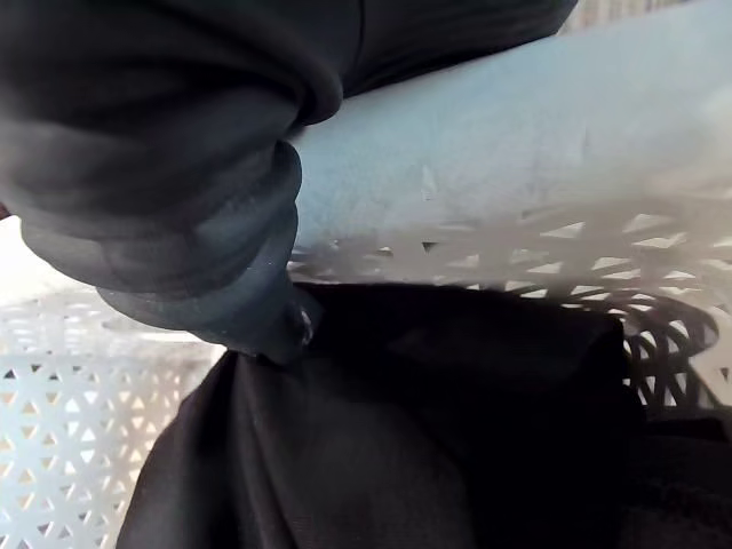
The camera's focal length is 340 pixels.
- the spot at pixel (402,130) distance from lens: 6 cm
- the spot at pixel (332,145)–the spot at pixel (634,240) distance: 7 cm
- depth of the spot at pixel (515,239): 8 cm
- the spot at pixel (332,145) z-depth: 7 cm
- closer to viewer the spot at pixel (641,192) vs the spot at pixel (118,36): the spot at pixel (118,36)
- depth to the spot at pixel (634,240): 8 cm
